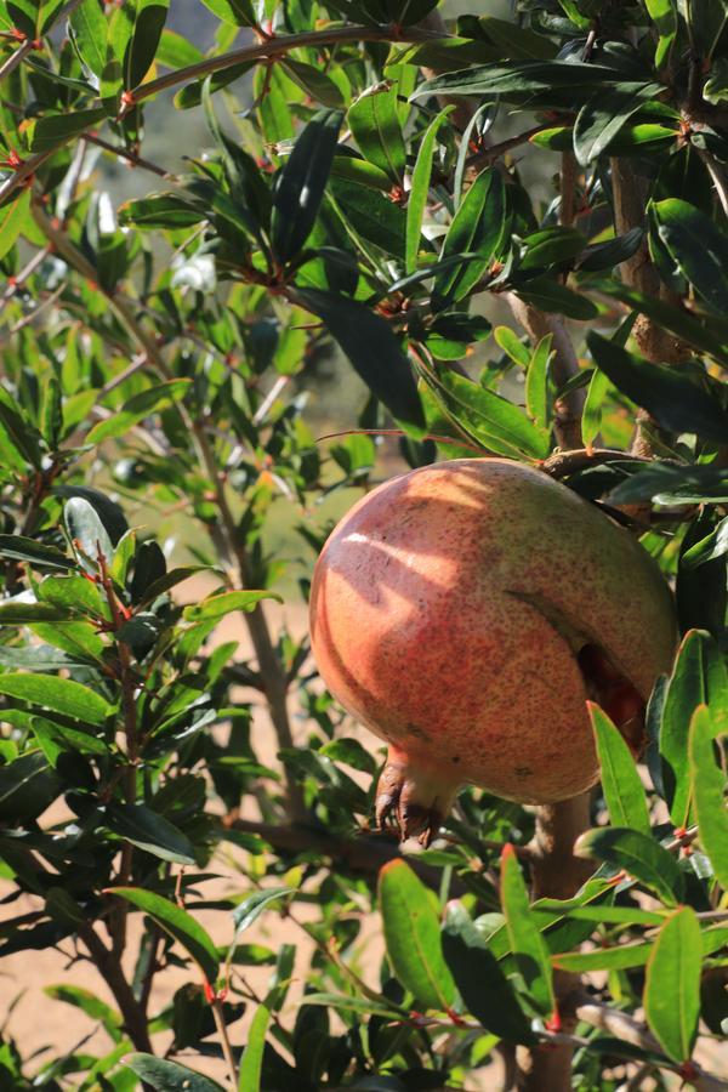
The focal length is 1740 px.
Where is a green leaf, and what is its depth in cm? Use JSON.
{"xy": [524, 83], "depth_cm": 43.6}
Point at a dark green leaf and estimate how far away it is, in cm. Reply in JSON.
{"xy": [525, 936], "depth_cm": 39.2}
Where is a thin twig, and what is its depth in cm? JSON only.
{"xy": [128, 155], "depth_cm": 55.4}
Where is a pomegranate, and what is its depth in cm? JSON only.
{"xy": [485, 633], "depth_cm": 42.9}
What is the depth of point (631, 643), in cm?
44.8
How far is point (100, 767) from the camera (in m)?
0.545
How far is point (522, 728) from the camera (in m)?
0.437
